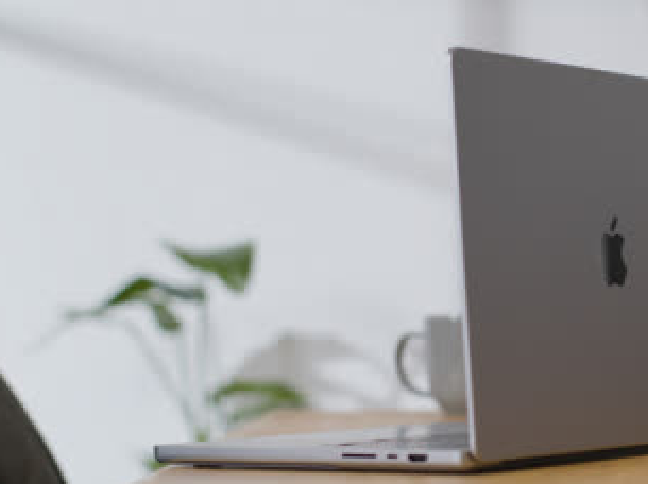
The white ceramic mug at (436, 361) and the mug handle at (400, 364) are 7 cm apart.
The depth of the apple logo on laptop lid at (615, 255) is 97 cm.
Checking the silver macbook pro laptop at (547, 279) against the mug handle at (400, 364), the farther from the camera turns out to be the mug handle.
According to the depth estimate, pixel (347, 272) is 192 cm from the camera.
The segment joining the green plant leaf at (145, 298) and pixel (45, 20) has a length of 45 cm.
